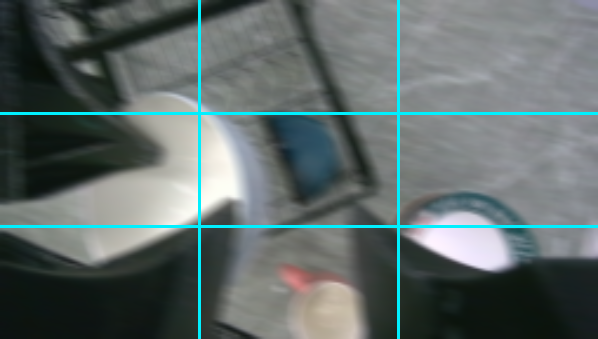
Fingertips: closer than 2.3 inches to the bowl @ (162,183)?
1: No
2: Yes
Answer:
1
